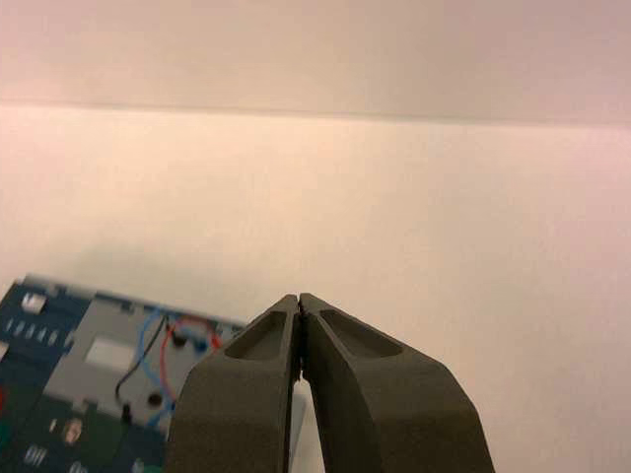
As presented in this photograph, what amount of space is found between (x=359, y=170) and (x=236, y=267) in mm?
226

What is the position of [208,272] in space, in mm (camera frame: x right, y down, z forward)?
(-140, 47, 538)

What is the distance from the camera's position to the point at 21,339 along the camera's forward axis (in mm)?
409

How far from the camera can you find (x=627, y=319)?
0.467m

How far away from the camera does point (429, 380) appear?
79 mm

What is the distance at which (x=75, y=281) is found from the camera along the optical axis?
21.37 inches

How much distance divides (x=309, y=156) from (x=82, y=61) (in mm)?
430

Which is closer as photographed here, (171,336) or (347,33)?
(171,336)

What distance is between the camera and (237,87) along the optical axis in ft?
2.193

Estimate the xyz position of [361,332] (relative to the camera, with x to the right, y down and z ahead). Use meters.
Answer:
(0.011, 0.024, 0.104)

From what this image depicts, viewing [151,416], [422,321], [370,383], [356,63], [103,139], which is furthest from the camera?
[103,139]

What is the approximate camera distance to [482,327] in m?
0.473

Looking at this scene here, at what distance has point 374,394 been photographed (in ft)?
0.246

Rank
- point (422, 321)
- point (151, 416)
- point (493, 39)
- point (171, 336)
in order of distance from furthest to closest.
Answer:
point (493, 39), point (422, 321), point (171, 336), point (151, 416)

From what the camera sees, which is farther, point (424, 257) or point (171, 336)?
point (424, 257)

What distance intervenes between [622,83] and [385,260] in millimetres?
377

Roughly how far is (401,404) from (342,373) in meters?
0.017

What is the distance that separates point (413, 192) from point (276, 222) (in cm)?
19.0

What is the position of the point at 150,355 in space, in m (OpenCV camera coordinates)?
(-0.159, 0.115, 0.391)

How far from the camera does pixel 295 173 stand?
0.620 metres

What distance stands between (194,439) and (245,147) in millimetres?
626

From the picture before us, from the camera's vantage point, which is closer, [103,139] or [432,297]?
[432,297]

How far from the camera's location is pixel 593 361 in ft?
1.465
